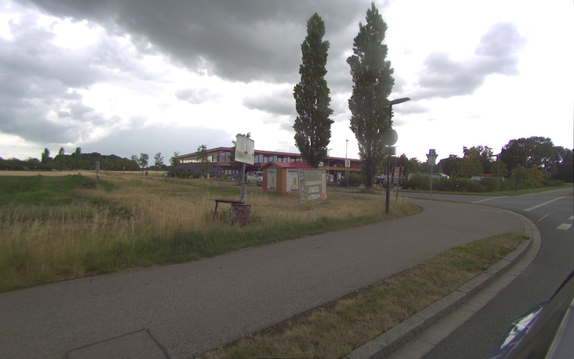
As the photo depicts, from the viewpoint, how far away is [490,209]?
517 inches

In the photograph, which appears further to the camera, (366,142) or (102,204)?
(366,142)

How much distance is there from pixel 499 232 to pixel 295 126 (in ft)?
79.9

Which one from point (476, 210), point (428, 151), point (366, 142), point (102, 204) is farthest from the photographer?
point (366, 142)

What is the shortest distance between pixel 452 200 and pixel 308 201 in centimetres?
987

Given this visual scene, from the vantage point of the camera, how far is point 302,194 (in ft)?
45.6

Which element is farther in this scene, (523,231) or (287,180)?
(287,180)

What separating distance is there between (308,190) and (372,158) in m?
11.3

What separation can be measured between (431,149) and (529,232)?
13037mm

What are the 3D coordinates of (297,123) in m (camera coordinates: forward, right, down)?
(30.87, 1.47, -5.25)

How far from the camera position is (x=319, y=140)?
29.8 meters

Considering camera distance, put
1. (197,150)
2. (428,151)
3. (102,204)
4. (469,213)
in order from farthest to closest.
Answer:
(197,150)
(428,151)
(102,204)
(469,213)

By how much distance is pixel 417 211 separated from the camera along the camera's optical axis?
39.9ft

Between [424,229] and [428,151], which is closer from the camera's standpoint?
[424,229]

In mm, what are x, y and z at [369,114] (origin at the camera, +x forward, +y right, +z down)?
(24064, 6975, -4788)

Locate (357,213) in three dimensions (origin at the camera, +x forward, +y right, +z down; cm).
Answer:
(1061, 264, 127)

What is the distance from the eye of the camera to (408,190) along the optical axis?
30.2m

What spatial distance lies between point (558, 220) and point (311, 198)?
9127 millimetres

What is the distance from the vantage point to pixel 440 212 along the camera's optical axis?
1194cm

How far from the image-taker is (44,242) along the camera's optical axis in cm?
790

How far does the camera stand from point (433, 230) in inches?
315

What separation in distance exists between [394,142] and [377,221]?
3144 millimetres

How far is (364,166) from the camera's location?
24.7 metres
